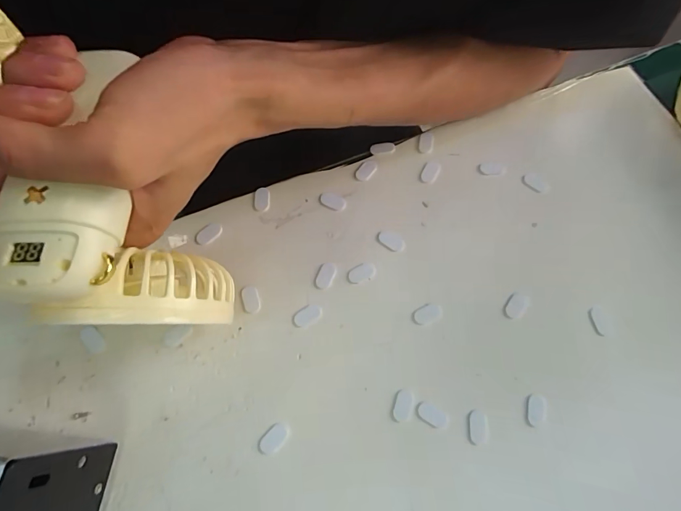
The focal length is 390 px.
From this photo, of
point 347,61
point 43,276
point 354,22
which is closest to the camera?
point 43,276

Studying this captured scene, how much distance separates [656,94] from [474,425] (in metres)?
0.295

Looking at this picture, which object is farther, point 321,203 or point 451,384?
point 321,203

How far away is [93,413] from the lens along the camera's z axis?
22.4 centimetres

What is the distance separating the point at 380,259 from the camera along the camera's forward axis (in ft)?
0.843

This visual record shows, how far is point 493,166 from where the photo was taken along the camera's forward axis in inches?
11.09

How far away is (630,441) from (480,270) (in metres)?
0.387

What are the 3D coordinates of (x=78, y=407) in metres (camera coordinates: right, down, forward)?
(-0.152, 0.088, 0.225)

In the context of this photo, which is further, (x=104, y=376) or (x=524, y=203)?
(x=524, y=203)

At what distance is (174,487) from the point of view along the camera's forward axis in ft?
0.695

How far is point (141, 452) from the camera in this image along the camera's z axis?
8.54 inches

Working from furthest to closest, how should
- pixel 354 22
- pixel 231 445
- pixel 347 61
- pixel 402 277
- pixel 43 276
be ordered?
pixel 354 22 > pixel 402 277 > pixel 231 445 > pixel 347 61 > pixel 43 276

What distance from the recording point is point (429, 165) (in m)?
0.280

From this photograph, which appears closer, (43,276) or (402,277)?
(43,276)

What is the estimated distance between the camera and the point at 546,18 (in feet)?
0.711

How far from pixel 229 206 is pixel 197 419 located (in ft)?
0.449

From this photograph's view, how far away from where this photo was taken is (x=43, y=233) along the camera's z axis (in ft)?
0.447

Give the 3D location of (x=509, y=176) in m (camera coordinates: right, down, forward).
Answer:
(0.122, -0.057, 0.278)

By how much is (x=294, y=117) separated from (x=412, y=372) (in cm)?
15.8

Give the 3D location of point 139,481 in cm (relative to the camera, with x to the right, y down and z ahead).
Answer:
(-11.0, 12.4, 21.2)

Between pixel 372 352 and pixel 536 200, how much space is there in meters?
0.158

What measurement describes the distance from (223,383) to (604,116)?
0.336 metres

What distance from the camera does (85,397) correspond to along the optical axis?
0.227 meters
